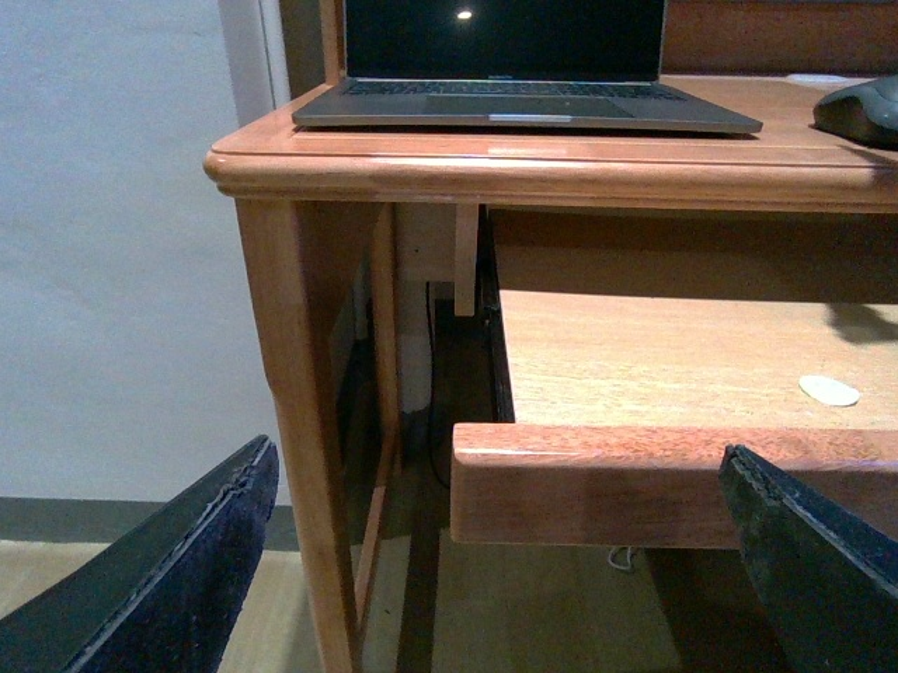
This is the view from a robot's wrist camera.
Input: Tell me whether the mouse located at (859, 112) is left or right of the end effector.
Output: Looks like right.
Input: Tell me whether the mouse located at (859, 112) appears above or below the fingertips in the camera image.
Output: In the camera image, the mouse located at (859, 112) is above the fingertips.
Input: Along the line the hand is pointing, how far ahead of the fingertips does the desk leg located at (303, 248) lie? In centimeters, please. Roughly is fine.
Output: Estimated 25cm.
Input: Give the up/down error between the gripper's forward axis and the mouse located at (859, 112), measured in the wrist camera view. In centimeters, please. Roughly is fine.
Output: Offset is 2cm up.
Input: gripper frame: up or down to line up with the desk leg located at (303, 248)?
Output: You'd move down.
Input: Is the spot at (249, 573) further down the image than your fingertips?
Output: Yes.
